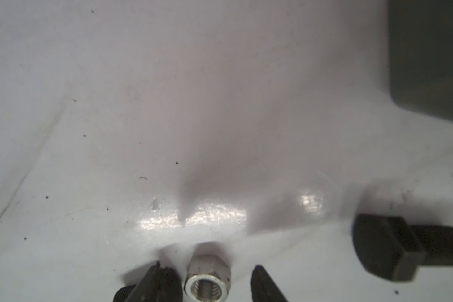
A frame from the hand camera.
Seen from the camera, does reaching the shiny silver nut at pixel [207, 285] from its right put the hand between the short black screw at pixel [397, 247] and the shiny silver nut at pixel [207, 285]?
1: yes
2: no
1: yes
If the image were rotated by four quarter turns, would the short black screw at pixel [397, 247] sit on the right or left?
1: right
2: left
1: right
